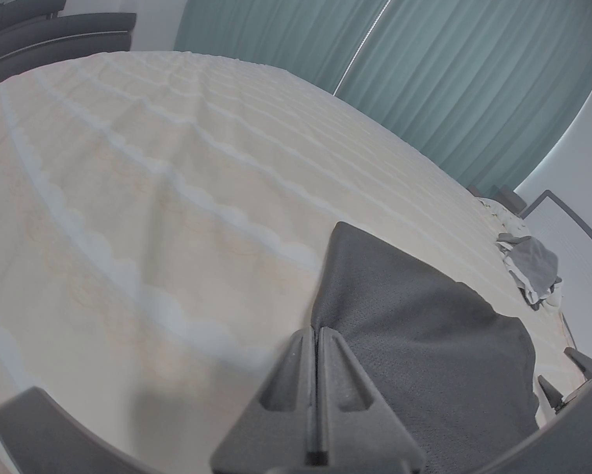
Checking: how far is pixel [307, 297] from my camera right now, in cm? 12.5 centimeters
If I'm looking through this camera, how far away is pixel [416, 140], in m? 1.276 meters
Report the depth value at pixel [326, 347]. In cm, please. 7.6 centimeters
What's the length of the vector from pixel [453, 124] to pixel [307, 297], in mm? 1728 millimeters
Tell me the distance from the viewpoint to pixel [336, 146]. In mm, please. 341 millimeters
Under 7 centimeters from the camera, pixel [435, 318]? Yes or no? no
